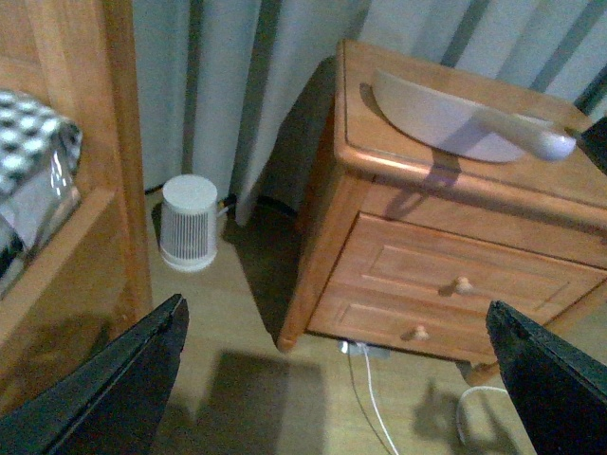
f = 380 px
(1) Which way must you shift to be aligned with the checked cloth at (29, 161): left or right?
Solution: Left
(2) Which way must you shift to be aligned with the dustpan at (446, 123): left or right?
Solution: Right
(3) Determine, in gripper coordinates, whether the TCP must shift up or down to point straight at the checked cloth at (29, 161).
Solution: Down
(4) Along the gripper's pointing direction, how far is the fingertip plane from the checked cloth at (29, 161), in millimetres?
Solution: 217 millimetres
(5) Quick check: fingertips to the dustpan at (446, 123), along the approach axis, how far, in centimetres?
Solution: 34.2 centimetres
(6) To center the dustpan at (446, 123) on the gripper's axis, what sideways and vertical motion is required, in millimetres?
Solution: Right by 150 millimetres, then down by 34 millimetres
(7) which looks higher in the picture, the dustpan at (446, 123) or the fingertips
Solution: The dustpan at (446, 123)
